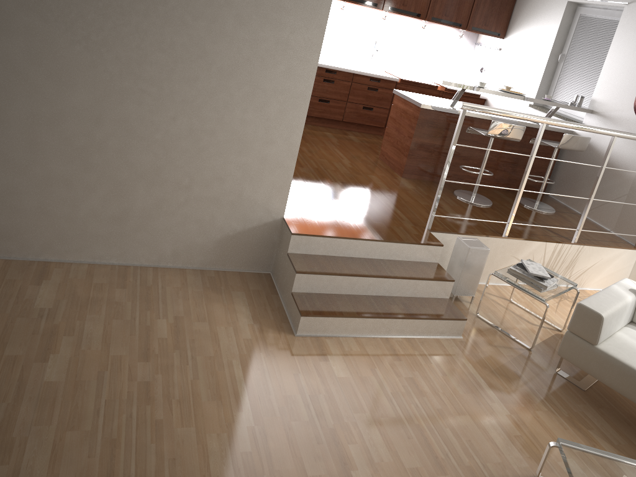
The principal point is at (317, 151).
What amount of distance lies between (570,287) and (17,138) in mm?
3877

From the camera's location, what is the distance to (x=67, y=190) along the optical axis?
342 cm

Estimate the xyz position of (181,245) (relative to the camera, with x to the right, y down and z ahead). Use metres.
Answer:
(-0.95, 0.65, 3.76)

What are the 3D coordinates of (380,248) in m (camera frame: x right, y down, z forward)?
(0.45, 0.71, 3.94)

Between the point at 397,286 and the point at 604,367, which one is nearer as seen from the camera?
the point at 604,367

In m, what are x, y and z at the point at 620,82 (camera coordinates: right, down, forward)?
(3.08, -0.70, 5.53)

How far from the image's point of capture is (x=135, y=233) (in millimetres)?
3641

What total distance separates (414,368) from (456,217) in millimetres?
1777

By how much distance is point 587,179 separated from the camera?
5767 mm

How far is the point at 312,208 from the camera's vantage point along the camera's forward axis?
4199mm

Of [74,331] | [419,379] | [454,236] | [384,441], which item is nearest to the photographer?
[384,441]

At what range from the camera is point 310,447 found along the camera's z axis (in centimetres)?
254

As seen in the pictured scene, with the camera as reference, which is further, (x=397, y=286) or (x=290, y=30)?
(x=397, y=286)

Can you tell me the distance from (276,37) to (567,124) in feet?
8.21

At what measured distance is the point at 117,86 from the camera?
3.31 m

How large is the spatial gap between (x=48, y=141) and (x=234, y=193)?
47.3 inches

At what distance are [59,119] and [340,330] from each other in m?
2.16

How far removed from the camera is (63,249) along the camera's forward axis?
11.6 ft

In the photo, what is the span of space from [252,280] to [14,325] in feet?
4.95

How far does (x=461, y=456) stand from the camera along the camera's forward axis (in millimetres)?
2705

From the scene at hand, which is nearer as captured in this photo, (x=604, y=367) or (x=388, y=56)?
(x=604, y=367)

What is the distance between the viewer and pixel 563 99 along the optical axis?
642 cm

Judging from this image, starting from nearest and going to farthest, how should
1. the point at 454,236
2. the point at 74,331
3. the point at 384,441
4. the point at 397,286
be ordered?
the point at 384,441 < the point at 74,331 < the point at 397,286 < the point at 454,236
